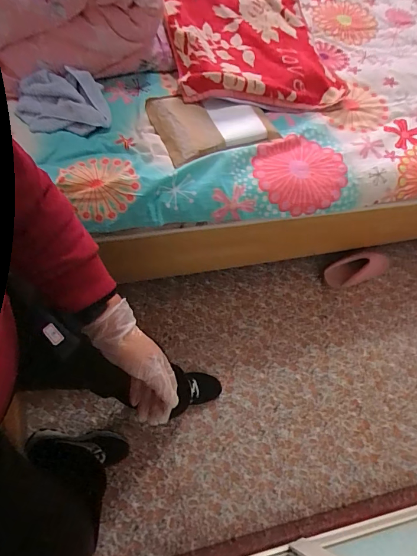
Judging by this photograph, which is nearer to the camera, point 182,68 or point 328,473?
point 182,68

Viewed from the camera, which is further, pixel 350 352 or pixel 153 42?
pixel 350 352

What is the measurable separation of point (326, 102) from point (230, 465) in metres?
0.955

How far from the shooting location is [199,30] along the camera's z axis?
0.926 metres

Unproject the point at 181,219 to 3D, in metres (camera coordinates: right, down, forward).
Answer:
(-0.055, -0.117, 0.757)

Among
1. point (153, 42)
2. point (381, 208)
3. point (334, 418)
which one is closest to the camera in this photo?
point (153, 42)

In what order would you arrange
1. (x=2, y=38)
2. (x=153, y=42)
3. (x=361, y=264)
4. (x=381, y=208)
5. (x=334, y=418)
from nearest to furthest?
1. (x=2, y=38)
2. (x=153, y=42)
3. (x=381, y=208)
4. (x=334, y=418)
5. (x=361, y=264)

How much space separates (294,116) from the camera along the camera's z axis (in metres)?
0.891

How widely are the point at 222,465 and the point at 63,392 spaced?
465 mm

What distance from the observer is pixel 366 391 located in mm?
1118

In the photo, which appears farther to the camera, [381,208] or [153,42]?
[381,208]

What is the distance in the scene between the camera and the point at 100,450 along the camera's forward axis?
0.907 metres

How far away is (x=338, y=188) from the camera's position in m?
0.806

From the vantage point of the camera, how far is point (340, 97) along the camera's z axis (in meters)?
0.916

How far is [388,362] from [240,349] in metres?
0.460

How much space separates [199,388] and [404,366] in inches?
25.18

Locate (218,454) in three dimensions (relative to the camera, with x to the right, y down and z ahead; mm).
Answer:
(26, 471, 1003)

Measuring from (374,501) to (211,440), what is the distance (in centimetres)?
45.3

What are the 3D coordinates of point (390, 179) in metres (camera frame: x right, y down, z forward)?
(0.407, -0.221, 0.841)

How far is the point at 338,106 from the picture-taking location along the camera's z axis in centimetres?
91.7

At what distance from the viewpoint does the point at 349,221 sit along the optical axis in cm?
96.7

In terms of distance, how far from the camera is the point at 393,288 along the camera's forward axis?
1.272 m

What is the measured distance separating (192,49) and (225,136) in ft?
0.761
